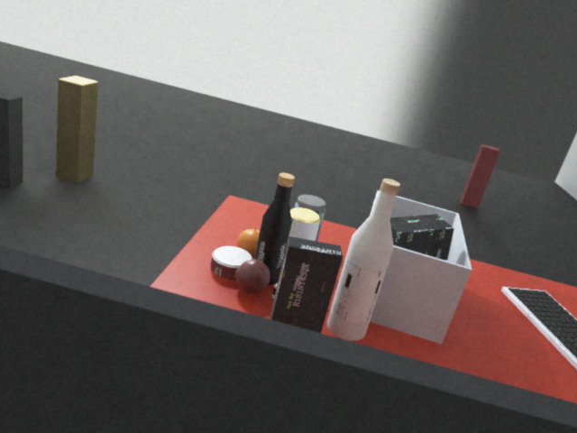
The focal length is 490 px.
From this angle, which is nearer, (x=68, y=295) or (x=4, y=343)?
(x=68, y=295)

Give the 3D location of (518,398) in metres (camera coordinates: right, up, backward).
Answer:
(0.121, -0.096, -0.252)

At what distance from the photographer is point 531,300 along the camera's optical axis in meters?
1.150

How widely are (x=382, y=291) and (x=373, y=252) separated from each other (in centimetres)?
14.6

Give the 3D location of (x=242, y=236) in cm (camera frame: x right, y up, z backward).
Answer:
(-9.9, -4.5, -107.2)

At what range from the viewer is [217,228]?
1.196m

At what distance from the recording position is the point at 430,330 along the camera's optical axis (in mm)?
938

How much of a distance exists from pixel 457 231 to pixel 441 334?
0.250 m

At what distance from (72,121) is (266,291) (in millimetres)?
2049

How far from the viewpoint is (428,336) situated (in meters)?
0.943

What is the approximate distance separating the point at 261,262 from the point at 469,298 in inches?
20.51

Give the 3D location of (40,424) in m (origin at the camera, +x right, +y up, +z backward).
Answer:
(-0.150, -0.126, -0.304)

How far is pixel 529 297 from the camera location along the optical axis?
1.167 meters

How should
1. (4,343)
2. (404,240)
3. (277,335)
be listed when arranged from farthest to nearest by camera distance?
(404,240) > (4,343) > (277,335)

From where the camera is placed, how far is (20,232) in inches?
85.59

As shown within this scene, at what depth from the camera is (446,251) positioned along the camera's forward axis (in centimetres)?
96.7

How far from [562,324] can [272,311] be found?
688 mm

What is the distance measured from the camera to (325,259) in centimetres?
79.6

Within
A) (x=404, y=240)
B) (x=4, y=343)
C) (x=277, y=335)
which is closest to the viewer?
(x=277, y=335)

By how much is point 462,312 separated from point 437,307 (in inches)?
7.41

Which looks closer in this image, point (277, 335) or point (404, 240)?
point (277, 335)

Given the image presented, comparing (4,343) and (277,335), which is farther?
(4,343)

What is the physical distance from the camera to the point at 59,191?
102.47 inches
